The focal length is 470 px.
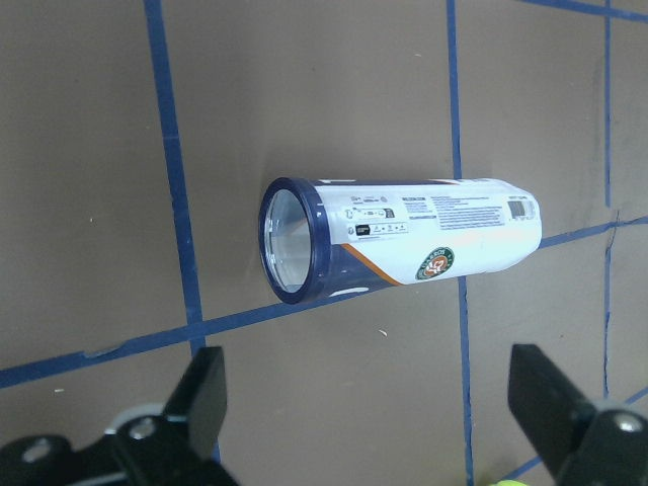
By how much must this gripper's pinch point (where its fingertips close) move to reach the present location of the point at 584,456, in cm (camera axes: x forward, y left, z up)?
(-7.2, -3.5, -0.1)

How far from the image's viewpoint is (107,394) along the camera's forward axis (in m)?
0.280

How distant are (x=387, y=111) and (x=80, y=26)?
21.3 cm

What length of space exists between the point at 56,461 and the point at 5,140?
0.213 meters

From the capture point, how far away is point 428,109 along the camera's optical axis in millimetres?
391

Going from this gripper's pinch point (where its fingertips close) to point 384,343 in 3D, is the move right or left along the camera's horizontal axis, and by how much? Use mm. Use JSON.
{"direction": "right", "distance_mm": 31}

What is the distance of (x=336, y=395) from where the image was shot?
368 mm

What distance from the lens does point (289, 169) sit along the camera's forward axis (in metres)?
0.330

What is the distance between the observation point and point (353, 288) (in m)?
0.288

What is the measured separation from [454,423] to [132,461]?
405 millimetres

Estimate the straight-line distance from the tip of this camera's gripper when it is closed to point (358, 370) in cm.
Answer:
22.8

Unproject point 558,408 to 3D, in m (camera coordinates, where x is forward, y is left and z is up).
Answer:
(0.112, -0.053, -0.040)

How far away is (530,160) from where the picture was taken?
0.466 meters

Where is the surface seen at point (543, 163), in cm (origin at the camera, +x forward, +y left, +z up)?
(47.7, -21.2, 7.8)

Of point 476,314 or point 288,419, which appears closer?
point 288,419

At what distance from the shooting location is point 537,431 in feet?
0.408

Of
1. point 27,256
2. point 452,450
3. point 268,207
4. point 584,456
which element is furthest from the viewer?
point 452,450

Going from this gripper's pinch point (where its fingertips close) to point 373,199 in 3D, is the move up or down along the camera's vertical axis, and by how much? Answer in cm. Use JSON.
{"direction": "up", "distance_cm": 6.3}

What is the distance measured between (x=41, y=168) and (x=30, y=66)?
0.053 metres

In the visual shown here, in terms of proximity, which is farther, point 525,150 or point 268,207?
point 525,150

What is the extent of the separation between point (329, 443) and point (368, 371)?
0.063 m

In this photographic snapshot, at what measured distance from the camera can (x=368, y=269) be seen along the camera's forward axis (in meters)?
0.279

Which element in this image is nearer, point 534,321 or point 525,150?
point 525,150

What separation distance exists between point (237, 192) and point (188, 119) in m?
0.054

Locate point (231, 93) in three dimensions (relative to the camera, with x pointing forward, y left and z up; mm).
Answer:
(303, 65, 95)

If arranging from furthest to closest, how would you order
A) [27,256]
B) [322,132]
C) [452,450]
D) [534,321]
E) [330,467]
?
[534,321] > [452,450] > [330,467] > [322,132] > [27,256]

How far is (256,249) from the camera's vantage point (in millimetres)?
323
